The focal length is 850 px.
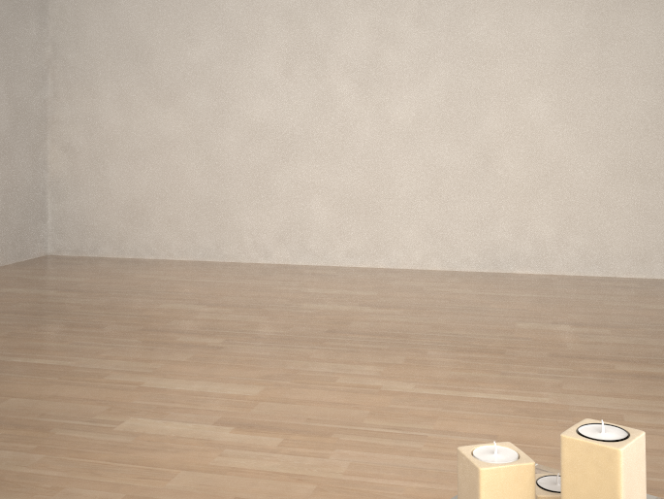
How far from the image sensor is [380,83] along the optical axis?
4.54 metres

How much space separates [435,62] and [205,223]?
161 cm

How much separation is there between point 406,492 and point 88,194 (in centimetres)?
372

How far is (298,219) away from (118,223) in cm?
112

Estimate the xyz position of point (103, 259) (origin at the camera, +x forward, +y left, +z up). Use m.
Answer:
(5.04, 1.33, -0.05)

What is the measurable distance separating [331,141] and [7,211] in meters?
1.87

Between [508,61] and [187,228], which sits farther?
[187,228]

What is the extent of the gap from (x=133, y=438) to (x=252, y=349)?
34.0 inches

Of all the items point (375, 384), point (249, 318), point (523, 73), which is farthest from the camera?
point (523, 73)

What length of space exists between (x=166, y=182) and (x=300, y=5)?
130 centimetres

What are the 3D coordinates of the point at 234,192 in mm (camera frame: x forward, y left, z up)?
(4859, 558, 324)

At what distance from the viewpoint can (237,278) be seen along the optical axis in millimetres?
4398

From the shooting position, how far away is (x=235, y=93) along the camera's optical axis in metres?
4.78

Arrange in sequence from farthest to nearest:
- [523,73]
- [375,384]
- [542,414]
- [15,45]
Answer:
1. [15,45]
2. [523,73]
3. [375,384]
4. [542,414]

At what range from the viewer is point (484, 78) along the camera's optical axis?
4389 millimetres

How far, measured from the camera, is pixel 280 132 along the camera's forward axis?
15.5 feet

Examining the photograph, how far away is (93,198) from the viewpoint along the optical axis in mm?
5112

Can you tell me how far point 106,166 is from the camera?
506 cm

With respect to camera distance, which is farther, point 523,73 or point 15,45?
point 15,45

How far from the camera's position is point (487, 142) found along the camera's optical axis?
4.43 meters

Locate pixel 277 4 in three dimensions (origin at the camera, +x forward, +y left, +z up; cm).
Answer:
(464, 31, 137)

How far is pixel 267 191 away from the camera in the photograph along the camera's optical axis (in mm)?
4807

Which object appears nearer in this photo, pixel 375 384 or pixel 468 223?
pixel 375 384
